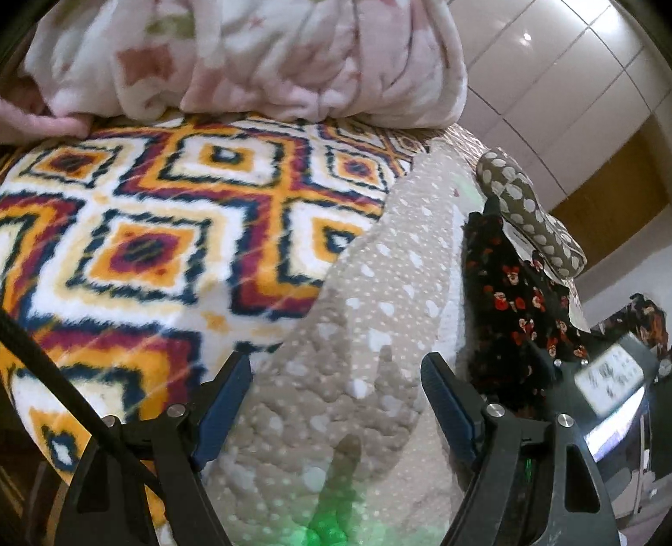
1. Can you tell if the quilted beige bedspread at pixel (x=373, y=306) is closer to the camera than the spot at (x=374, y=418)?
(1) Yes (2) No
2
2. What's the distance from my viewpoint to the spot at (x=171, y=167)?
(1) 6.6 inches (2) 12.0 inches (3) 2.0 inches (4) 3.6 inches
1
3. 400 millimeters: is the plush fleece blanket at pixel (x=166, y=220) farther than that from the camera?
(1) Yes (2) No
2
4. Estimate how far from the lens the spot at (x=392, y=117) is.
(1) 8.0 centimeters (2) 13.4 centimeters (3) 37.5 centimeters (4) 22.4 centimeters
3
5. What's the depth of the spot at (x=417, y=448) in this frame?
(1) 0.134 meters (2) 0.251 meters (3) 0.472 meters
1
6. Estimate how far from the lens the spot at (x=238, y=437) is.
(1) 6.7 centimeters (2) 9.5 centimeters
2
